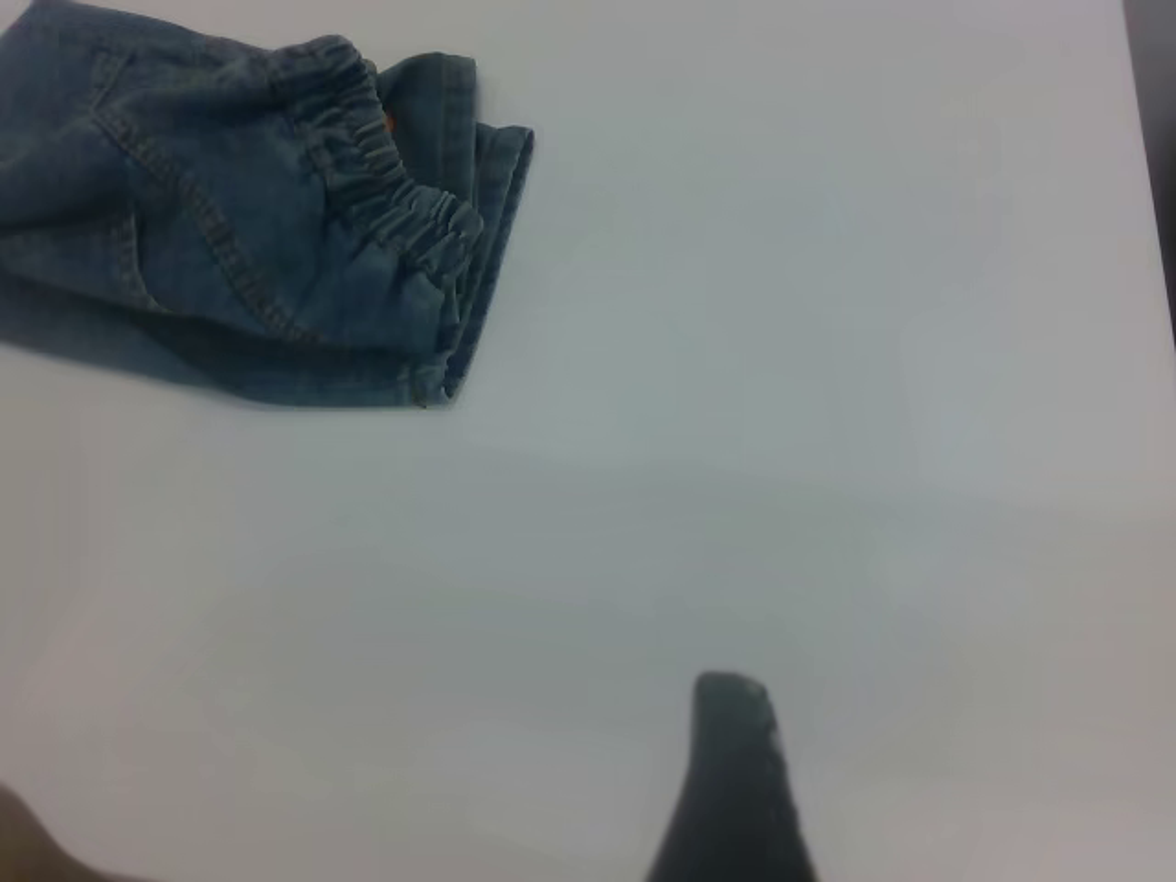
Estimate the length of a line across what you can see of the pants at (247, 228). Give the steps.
Physical size: about 15.2 cm
Edges: (227, 388), (271, 49)
Apparent size = sqrt((271 - 227)^2 + (388 - 49)^2) = 342 px
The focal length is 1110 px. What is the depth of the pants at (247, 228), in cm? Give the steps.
Depth = focal length * physical size / apparent size = 1110 * 15.2 / 342 = 49.3 cm
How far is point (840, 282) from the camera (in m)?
0.55
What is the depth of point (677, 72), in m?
0.63
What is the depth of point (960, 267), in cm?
55.2
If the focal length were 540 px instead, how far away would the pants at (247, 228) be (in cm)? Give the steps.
Depth = focal length * physical size / apparent size = 540 * 15.2 / 342 = 24.0 cm
